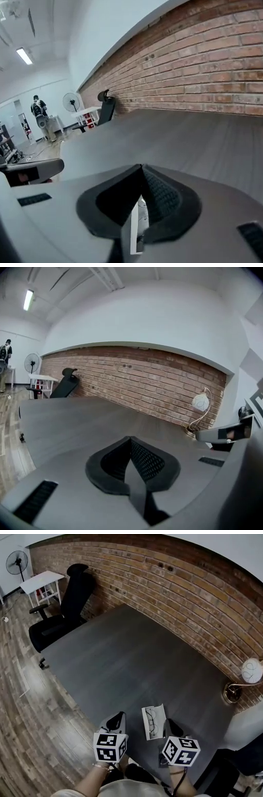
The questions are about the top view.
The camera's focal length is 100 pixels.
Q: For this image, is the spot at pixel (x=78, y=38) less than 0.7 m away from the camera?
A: No
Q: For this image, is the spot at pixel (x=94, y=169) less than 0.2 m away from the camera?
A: No
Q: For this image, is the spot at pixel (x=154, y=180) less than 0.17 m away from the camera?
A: Yes
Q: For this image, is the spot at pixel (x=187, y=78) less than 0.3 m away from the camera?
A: No
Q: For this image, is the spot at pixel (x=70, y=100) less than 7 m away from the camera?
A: Yes
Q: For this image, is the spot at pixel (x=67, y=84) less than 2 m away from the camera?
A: No
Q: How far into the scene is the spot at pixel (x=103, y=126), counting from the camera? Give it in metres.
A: 0.819 m
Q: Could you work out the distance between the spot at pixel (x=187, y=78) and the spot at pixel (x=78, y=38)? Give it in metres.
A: 2.224 m
